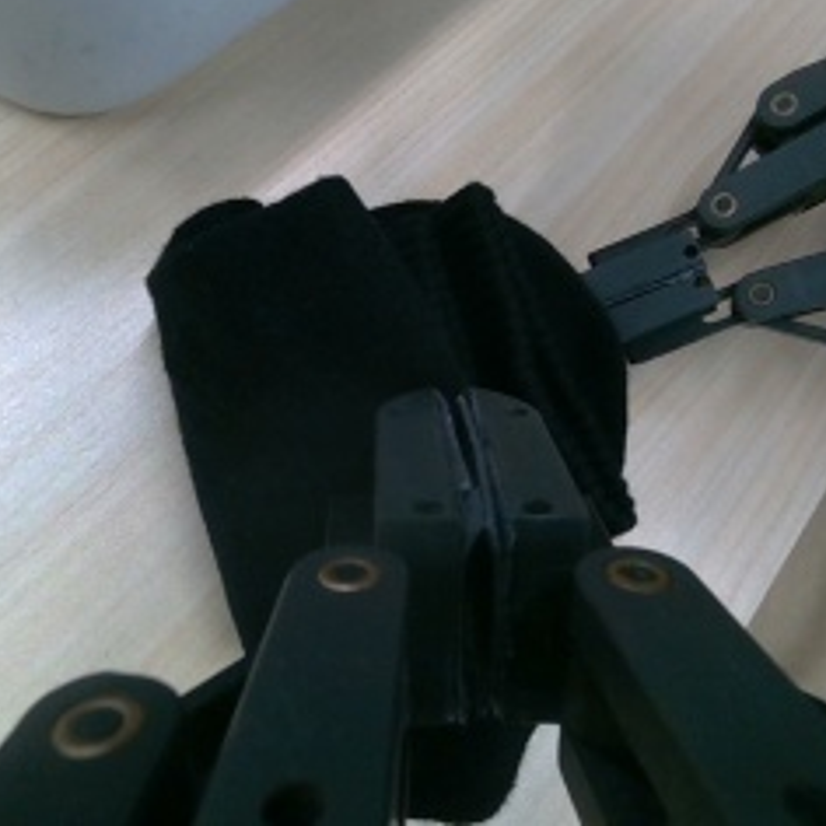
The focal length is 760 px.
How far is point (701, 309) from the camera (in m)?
0.158
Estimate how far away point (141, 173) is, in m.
0.162
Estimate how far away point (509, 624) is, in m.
0.080
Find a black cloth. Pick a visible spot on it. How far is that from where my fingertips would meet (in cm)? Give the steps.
Where the fingertips would meet: at (443, 456), depth ≈ 11.4 cm
Black cloth: at (337, 306), depth ≈ 12.0 cm
Ahead = object depth - fingertip depth = 12.0 - 11.4 = 0.6 cm
Right of the fingertips ≈ -1.6 cm
Down from the fingertips ≈ -2.3 cm
Total distance = √(ahead² + right² + down²) = √(0.6² + (-1.6)² + (-2.3)²) = 2.9 cm
